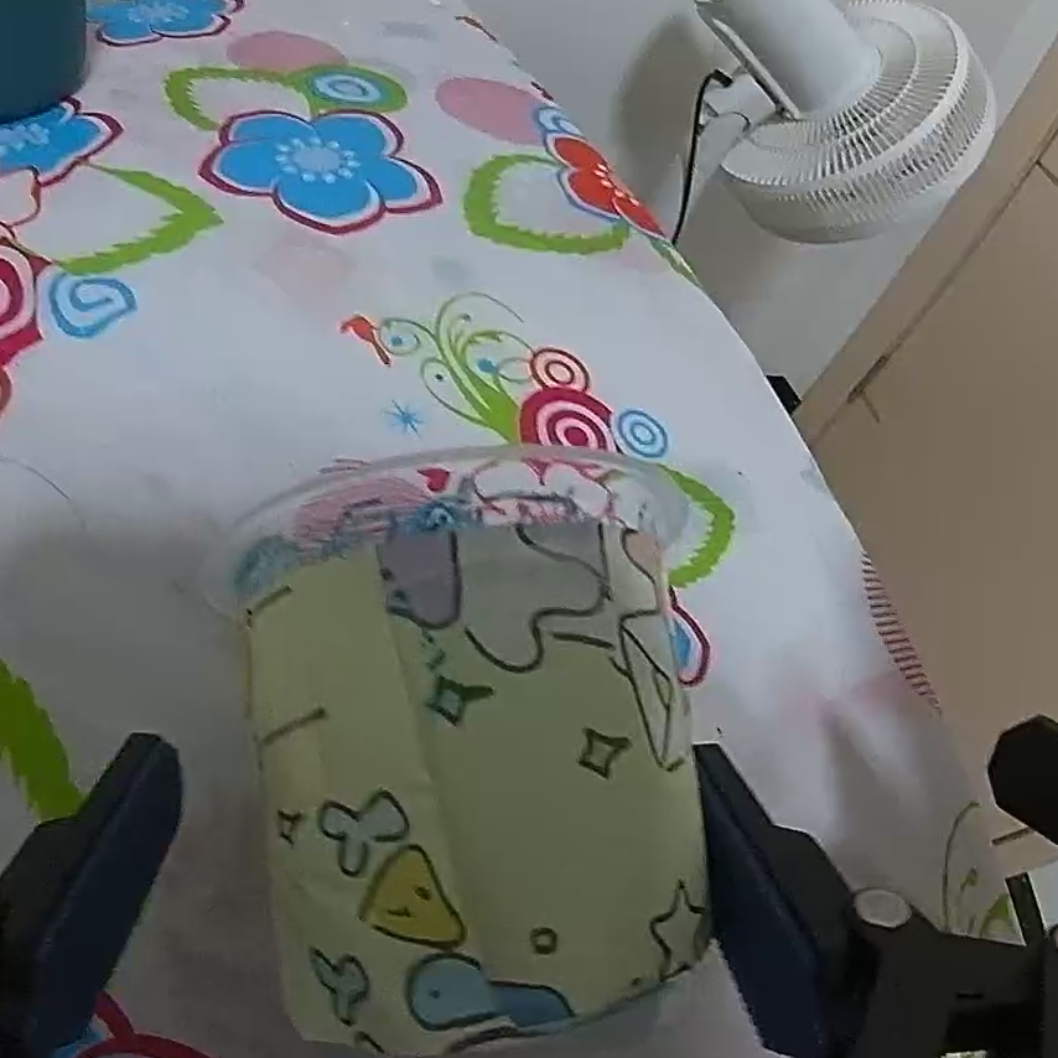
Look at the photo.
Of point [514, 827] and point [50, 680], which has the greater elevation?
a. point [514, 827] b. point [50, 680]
a
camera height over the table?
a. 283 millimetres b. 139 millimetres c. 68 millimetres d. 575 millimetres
b
